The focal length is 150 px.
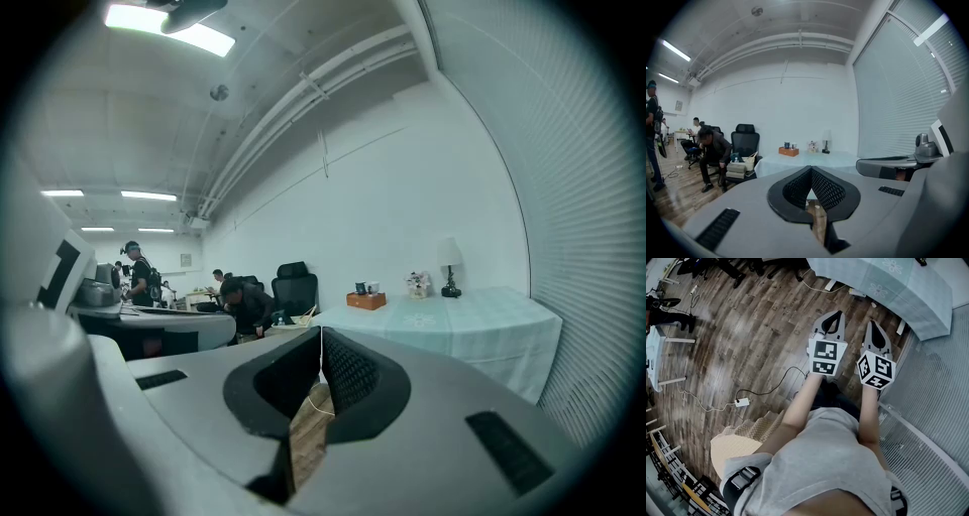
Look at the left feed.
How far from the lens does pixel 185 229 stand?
4.50 metres

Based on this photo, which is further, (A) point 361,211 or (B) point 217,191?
(B) point 217,191

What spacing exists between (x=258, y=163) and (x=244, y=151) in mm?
821

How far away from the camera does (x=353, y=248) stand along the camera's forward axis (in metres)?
1.35

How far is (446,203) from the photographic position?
87.5 centimetres

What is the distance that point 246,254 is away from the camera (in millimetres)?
2673

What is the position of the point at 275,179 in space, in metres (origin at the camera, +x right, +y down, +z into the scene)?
(-0.719, -1.166, 2.096)

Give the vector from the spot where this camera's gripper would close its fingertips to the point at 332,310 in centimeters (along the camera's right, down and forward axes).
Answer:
(7.1, 31.5, 88.8)

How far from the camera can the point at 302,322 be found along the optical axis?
142.3 centimetres

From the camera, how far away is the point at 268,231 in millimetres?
2182

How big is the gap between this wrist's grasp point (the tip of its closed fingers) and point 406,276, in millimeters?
1053

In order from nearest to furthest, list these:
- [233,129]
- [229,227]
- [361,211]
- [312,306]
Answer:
[361,211] < [312,306] < [233,129] < [229,227]

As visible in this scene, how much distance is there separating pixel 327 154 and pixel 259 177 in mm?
1512

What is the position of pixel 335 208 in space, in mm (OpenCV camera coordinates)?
(124, -476, 1462)

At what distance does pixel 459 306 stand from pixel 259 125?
7.847 ft

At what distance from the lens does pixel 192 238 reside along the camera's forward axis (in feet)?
15.87

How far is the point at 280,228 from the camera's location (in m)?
2.01

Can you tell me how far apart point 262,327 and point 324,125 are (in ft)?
7.56

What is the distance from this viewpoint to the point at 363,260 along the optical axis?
4.268 feet

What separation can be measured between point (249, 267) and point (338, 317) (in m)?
2.23

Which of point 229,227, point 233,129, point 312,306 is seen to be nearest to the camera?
point 312,306

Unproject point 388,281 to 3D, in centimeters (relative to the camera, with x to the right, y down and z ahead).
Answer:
(52.9, 19.5, 116.1)

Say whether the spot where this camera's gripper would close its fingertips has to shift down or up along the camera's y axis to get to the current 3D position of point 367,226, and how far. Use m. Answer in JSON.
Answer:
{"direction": "up", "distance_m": 0.311}

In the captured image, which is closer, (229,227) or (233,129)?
(233,129)

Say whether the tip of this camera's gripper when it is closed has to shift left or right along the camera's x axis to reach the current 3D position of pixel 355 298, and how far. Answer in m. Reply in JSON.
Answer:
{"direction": "right", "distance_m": 0.229}

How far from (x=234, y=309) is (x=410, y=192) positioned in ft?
6.47
